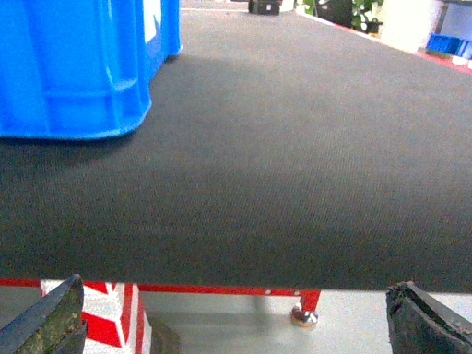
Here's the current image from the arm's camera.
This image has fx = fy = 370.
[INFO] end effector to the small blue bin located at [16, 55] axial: 15.4 cm
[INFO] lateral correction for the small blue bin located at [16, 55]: left
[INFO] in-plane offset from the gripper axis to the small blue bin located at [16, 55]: left by 12.3 cm and up by 3.6 cm
